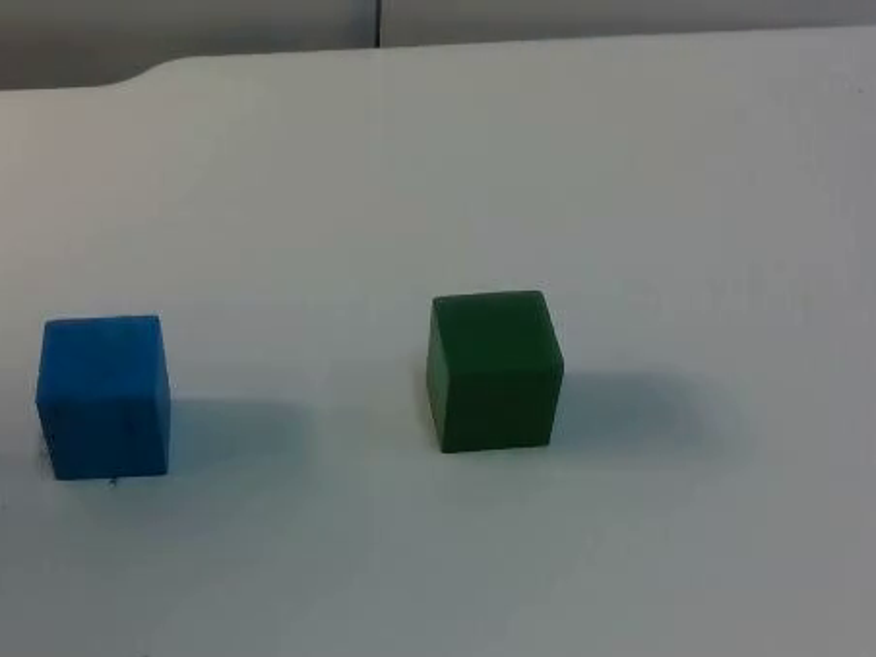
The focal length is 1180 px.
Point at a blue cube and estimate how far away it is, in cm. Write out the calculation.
Pixel: (101, 388)
Edge pixels: (99, 317), (107, 478)
Size in pixels = √((107 - 99)² + (478 - 317)²) = 161 px
Real size ≈ 6.9 cm
Depth = focal length × real size / size in pixels = 1180 × 6.9 / 161 = 50.6 cm
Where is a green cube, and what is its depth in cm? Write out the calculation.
Pixel: (493, 349)
Edge pixels: (489, 293), (500, 446)
Size in pixels = √((500 - 489)² + (446 - 293)²) = 153 px
Real size ≈ 6.7 cm
Depth = focal length × real size / size in pixels = 1180 × 6.7 / 153 = 51.7 cm
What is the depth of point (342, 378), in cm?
55.6
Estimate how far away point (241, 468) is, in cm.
52.1
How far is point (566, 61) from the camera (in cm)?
73.4
